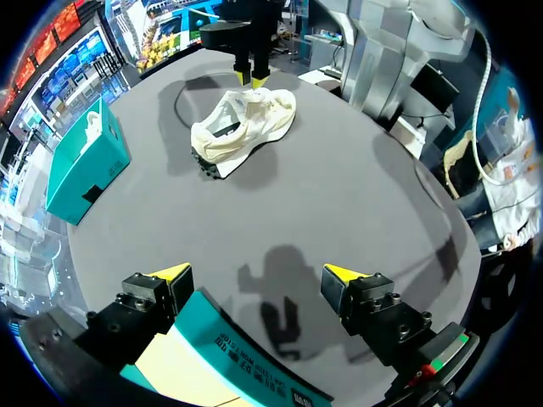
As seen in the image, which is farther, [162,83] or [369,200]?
[162,83]

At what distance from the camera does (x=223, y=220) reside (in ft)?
1.073

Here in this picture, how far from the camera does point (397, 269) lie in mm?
274

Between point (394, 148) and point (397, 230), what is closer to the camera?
point (397, 230)

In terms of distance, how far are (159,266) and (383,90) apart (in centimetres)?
97.2

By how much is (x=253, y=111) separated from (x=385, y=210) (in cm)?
33.9

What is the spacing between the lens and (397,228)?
0.306 metres

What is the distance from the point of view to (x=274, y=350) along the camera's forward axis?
0.232 m

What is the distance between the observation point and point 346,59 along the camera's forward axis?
22.63 inches

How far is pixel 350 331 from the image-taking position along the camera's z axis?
0.207 ft

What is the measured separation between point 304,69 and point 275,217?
2.268 meters

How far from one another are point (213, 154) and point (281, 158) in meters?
0.143

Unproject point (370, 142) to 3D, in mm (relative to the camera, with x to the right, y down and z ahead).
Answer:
(271, -156, 391)

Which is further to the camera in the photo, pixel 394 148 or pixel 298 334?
pixel 394 148

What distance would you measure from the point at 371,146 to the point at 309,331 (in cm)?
44.0

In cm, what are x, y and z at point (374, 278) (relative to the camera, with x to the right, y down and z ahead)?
(5.4, 3.7, 7.1)

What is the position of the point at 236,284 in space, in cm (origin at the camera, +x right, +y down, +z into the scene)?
(-5.1, 13.9, 28.2)

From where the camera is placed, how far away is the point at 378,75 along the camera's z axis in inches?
18.85

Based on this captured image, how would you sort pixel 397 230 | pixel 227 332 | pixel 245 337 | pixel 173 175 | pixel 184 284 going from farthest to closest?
1. pixel 173 175
2. pixel 397 230
3. pixel 245 337
4. pixel 227 332
5. pixel 184 284

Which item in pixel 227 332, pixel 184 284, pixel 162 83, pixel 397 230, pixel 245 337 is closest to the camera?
pixel 184 284

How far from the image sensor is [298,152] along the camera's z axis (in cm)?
38.2

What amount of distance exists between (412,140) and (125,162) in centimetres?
124.1

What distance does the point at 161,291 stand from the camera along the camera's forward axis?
0.064 m
